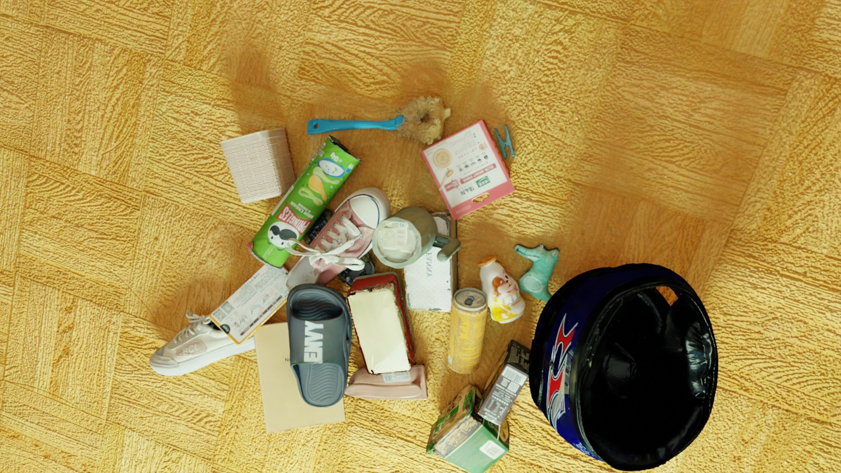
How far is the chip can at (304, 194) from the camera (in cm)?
101.5
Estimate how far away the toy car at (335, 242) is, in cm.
105.7
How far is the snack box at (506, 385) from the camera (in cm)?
100.6
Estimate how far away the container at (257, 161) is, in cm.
103.4
